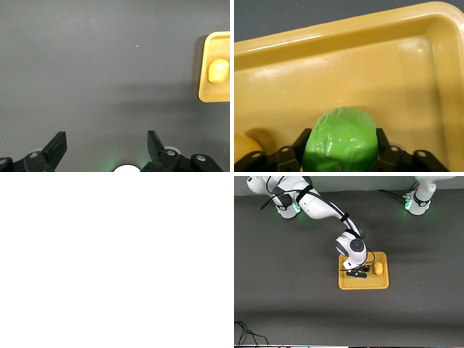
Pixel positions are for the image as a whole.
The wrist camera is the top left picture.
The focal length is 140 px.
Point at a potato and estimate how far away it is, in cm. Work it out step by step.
Location: (218, 71)
Endpoints: (218, 59), (218, 83)
Span in the image = 83 - 59 = 24 px
Physical span ≈ 9.3 cm
Depth = focal length × physical span / span in the image = 140 × 9.3 / 24 = 54.2 cm
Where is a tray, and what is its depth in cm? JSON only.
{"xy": [206, 97], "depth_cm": 56.4}
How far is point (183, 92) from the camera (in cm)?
57.4
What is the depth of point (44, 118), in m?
0.611
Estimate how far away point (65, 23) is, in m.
0.506
